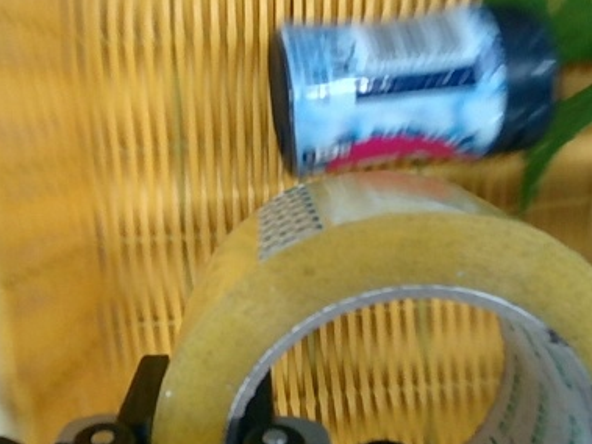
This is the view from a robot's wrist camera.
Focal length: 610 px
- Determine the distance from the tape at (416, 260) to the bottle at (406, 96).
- around 6.5 cm
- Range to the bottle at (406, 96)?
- around 16.7 cm
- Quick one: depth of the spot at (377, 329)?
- around 23.6 cm
